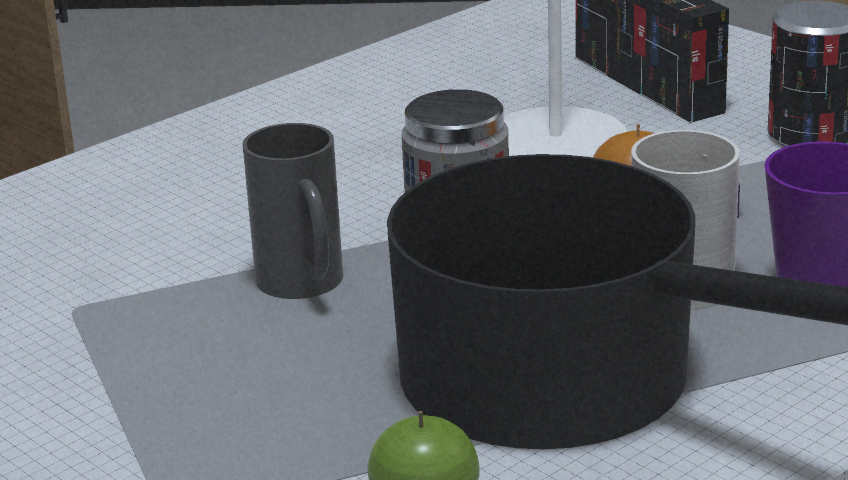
At its longest, the mug @ [293, 210] measures roughly 0.13 metres.
The true width of the mug @ [293, 210] is 0.06 metres.
Seen from the camera, of the pot and the mug @ [293, 210] the further one is the mug.
